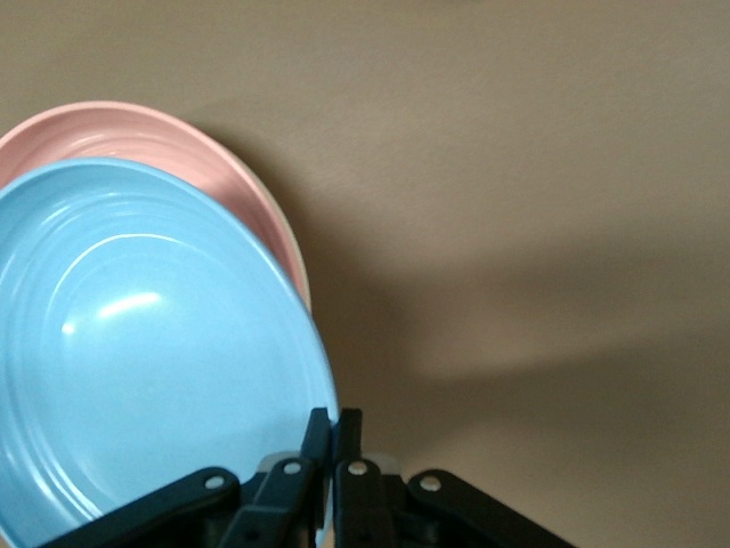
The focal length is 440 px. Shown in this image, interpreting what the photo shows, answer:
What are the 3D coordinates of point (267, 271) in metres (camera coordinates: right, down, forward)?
(-0.035, -0.002, 0.152)

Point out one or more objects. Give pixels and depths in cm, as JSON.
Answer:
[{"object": "pink plate", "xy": [171, 143], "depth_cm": 21.3}]

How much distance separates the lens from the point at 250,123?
0.779ft

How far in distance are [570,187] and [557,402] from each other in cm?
10.8

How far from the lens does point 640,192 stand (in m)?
0.206

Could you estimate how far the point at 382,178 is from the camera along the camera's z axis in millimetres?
228

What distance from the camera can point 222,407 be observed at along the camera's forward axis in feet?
0.558

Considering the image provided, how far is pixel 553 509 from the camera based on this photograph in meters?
0.231

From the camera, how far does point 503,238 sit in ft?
0.721

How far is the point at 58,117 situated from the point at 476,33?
20.3 cm

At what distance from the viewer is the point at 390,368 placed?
23.8 cm

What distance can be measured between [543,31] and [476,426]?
19.8 cm

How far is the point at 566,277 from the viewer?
0.217m

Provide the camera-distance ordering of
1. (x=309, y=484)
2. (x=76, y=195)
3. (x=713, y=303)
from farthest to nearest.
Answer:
1. (x=713, y=303)
2. (x=76, y=195)
3. (x=309, y=484)

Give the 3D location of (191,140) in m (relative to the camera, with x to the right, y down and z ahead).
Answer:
(-0.083, -0.063, 0.206)

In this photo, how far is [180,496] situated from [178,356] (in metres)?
0.074

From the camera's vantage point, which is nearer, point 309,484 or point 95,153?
point 309,484

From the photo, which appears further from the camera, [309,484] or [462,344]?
[462,344]
